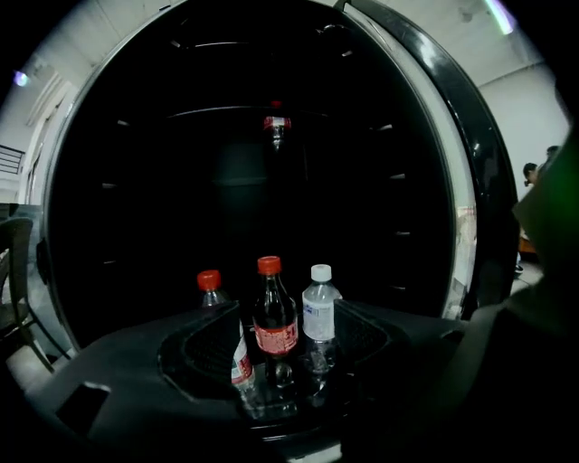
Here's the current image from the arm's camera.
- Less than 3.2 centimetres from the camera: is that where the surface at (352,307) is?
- No
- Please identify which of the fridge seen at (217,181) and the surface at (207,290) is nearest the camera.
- Pretty sure it's the surface at (207,290).
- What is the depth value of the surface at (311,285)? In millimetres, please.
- Roughly 210 millimetres from the viewpoint.
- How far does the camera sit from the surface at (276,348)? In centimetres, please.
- That's 15.0 centimetres.
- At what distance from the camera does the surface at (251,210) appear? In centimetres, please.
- Close to 34.6 centimetres.
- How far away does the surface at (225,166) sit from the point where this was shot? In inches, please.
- Estimated at 12.6 inches.
